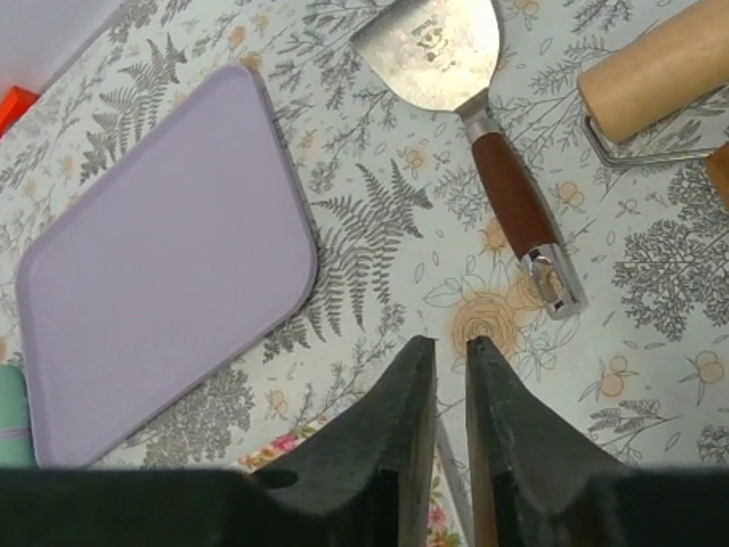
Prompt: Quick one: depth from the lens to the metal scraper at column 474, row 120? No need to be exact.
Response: about 393 mm

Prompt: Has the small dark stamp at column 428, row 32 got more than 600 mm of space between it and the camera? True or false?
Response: false

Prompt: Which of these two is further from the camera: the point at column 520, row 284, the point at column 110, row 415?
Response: the point at column 110, row 415

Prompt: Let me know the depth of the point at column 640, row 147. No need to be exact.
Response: about 343 mm

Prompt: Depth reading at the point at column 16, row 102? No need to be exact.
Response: about 765 mm

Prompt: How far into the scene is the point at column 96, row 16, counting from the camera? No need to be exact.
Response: about 714 mm

